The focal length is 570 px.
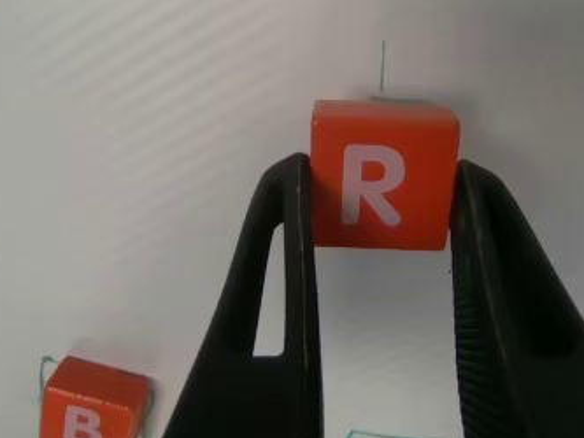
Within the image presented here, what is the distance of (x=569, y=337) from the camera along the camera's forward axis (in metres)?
0.080

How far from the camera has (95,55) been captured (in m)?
0.149

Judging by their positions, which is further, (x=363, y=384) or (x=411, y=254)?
(x=363, y=384)

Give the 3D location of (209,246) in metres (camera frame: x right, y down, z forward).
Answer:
(-0.024, 0.008, 0.171)

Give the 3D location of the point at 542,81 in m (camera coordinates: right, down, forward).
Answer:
(0.064, -0.035, 0.138)

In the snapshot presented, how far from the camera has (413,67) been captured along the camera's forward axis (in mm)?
141

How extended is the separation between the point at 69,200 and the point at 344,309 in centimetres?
8.8

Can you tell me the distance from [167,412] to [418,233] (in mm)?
128

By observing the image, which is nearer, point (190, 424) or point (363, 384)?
point (190, 424)

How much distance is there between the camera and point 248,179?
16.0 centimetres

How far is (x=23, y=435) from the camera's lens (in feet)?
0.714

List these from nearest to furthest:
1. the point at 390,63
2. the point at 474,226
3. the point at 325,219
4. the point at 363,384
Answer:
the point at 474,226
the point at 325,219
the point at 390,63
the point at 363,384

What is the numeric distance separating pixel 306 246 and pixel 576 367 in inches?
1.85

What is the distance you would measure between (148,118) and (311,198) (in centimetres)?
6.4

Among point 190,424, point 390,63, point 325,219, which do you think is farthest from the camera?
point 390,63

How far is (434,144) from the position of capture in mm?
111

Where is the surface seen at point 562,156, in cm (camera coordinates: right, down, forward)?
(7.2, -1.7, 14.6)

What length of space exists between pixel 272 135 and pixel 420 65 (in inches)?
1.69

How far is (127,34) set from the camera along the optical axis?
0.146 metres

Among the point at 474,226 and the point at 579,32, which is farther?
the point at 579,32

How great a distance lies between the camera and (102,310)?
0.187 m

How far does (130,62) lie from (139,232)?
0.165 ft

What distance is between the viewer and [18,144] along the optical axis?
16.3cm
